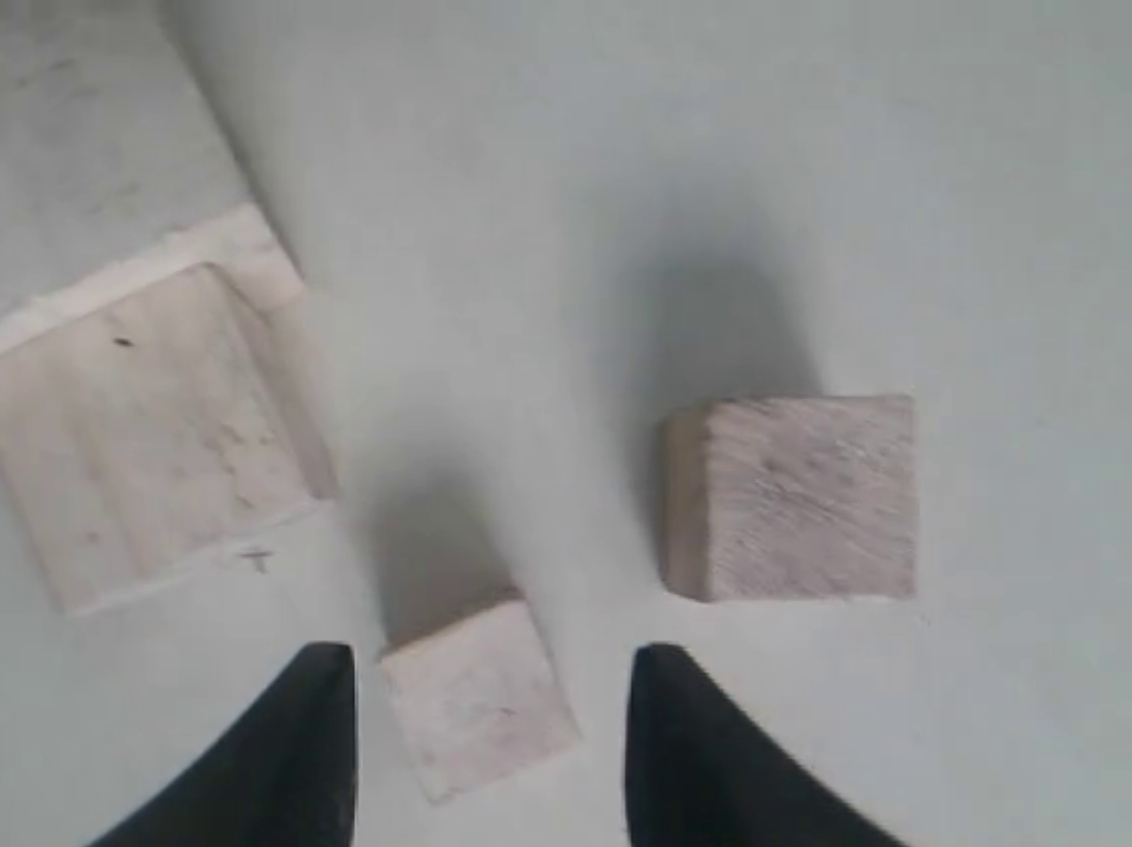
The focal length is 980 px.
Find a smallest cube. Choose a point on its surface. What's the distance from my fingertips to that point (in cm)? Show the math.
Where the fingertips would meet: at (483, 703), depth: about 12.0 cm
Smallest cube: at (481, 693), depth: about 23.6 cm
Forward = object depth - fingertip depth = 23.6 - 12.0 = 11.6 cm
Right of the fingertips: about -0.1 cm
Down from the fingertips: about 2.8 cm
Total distance = sqrt(forward^2 + right^2 + down^2) = sqrt(11.6^2 + (-0.1)^2 + 2.8^2) = 11.9 cm
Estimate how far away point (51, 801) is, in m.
0.27
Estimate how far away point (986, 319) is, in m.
0.28
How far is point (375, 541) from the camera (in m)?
0.28
